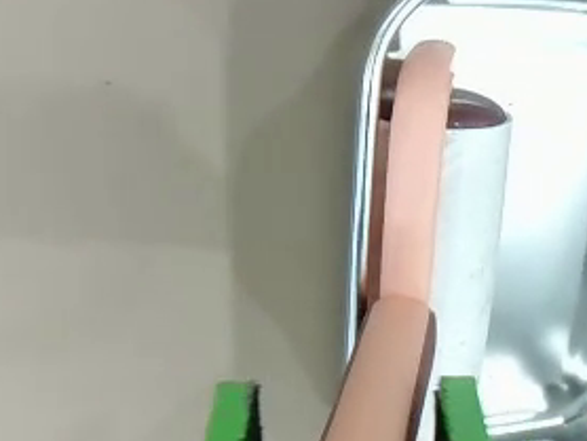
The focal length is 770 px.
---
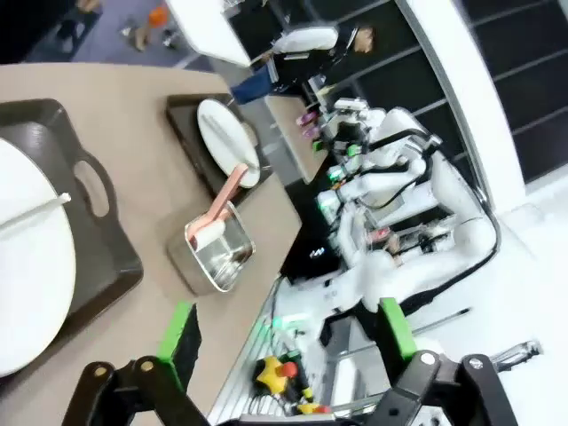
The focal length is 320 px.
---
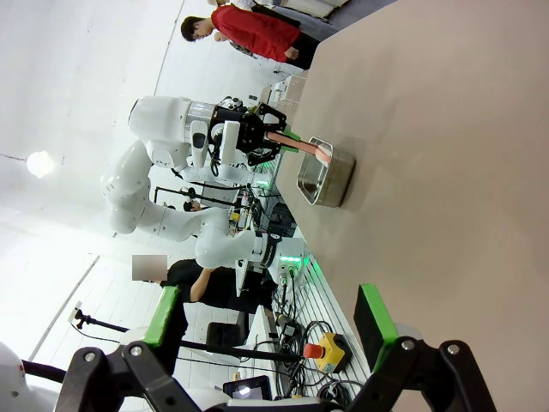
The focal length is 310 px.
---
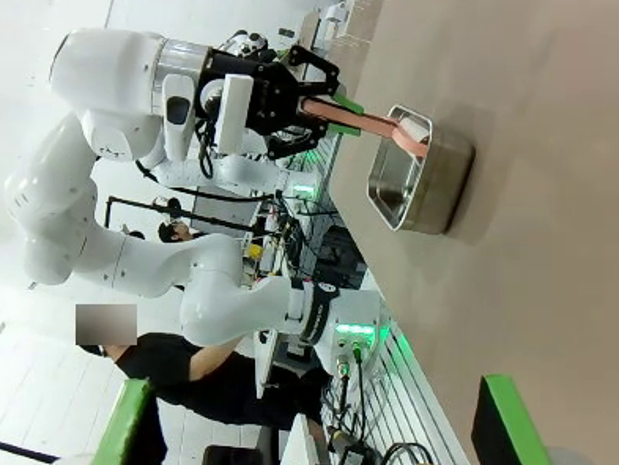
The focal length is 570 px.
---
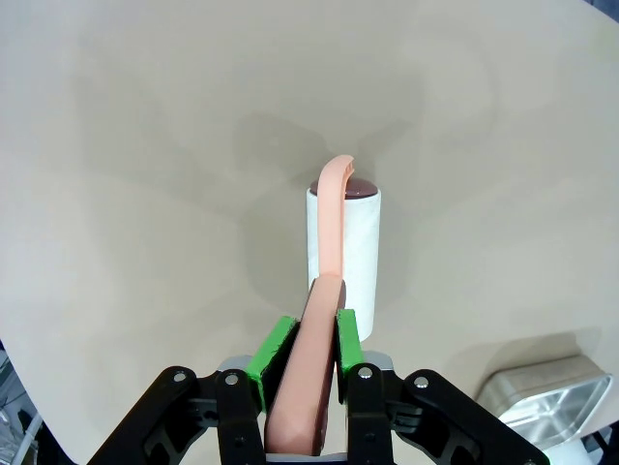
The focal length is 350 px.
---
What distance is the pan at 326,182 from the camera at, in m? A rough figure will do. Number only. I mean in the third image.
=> 0.58
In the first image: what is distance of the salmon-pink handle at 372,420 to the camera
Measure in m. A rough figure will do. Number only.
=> 0.14
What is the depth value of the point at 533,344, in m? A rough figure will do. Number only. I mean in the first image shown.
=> 0.27
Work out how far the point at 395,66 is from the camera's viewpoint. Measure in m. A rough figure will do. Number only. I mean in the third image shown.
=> 0.51
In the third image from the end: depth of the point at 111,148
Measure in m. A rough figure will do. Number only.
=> 4.10
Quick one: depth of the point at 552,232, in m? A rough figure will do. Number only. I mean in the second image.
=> 2.67
